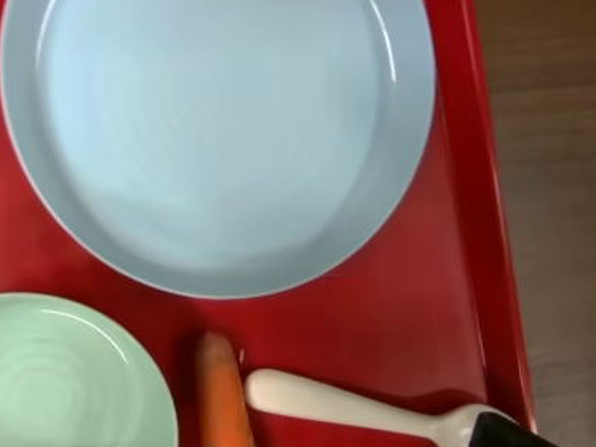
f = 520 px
Q: Is a leftward sweep from the image centre the one that risks meeting the pale green bowl near 16,359?
A: Yes.
Q: If only the left half of the picture were kept, would the part of the pale green bowl near 16,359 be cropped out?
A: No.
